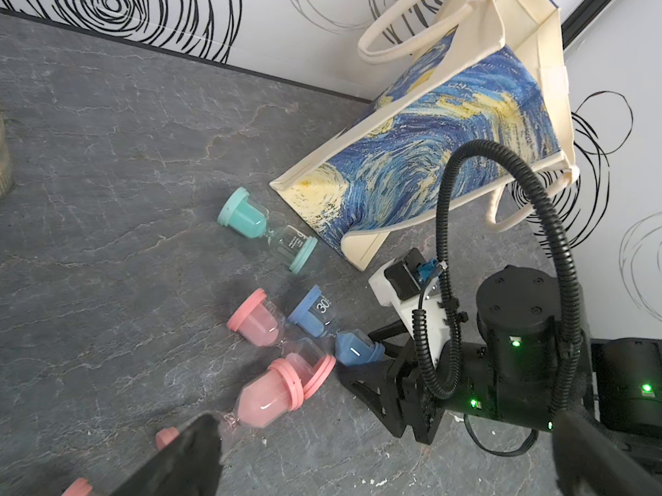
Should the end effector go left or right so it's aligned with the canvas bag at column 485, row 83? Right
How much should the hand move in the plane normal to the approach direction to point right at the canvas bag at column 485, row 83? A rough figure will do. 9 centimetres to the right, 5 centimetres up
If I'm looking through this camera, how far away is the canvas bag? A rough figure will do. About 31 centimetres
